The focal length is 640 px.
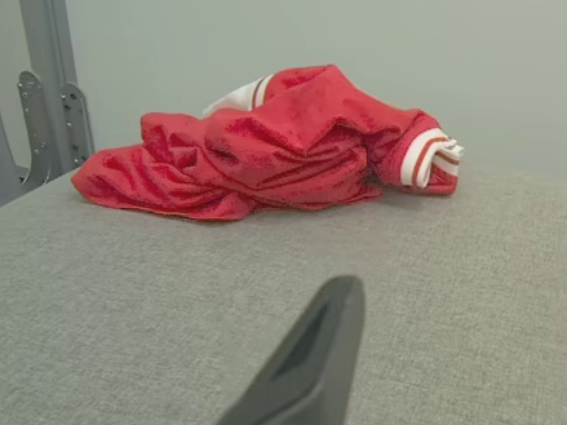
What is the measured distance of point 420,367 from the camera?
0.275 m

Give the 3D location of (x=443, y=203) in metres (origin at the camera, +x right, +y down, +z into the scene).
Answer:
(0.105, -0.007, 0.416)

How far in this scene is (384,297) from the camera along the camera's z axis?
0.322m

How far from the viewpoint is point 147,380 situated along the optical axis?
284 millimetres

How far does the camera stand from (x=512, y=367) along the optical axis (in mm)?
270

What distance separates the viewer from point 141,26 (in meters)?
0.945

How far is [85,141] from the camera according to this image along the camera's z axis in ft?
3.450

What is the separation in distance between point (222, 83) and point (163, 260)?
59.9 centimetres

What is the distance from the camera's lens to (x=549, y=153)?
0.773 m

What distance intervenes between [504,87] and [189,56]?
0.427m

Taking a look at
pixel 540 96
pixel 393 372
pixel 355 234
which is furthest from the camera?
pixel 540 96

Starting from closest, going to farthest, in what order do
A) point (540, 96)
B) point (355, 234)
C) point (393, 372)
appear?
point (393, 372)
point (355, 234)
point (540, 96)

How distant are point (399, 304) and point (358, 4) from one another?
1.886 feet

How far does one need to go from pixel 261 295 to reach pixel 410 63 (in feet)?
1.822

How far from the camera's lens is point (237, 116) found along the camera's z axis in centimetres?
38.3

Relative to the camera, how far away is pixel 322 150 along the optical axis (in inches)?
14.74

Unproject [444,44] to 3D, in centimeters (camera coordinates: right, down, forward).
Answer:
(19.6, -20.9, 77.7)

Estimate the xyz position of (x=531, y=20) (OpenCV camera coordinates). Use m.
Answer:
(0.286, -0.231, 0.718)

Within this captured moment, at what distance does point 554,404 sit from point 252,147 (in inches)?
8.45

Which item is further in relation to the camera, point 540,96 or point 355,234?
point 540,96

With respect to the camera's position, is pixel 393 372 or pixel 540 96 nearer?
pixel 393 372

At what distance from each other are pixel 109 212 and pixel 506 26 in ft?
1.738
